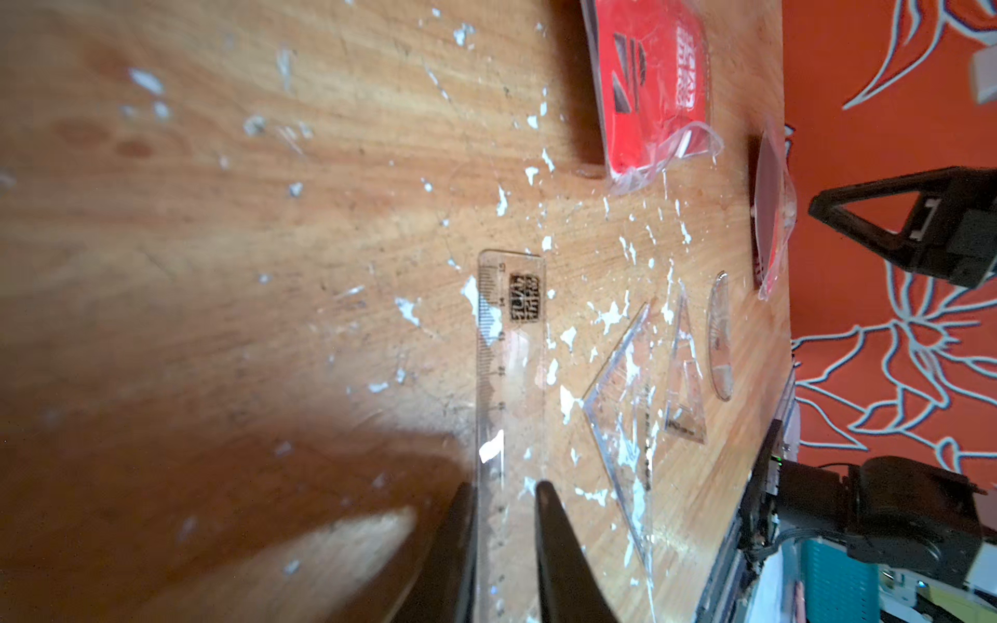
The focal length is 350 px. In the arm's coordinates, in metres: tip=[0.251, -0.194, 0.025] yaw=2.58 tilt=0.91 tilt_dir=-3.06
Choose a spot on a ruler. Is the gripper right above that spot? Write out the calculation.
Ruler: pixel (510, 457)
Going straight down, the gripper lands at: (480, 486)
Gap right in the picture ≈ 0.013 m
Gap up in the picture ≈ 0.004 m
Picture right, in the arm's axes = (cos(yaw), sin(yaw)) = (cos(2.58), sin(2.58)) = (-0.846, 0.533)
Picture up, in the arm's axes = (-sin(yaw), cos(yaw)) = (-0.533, -0.846)
Move = gap right × picture right + gap up × picture up = 0.013 × (-0.846, 0.533) + 0.004 × (-0.533, -0.846) = (-0.013, 0.004) m
Target = tip + move = (0.251, -0.194) + (-0.013, 0.004) = (0.238, -0.190) m
Distance to move = √((-0.013)² + 0.004²) = 0.014 m
Lined up (within 0.02 m)? 0.014 < 0.02, so yes
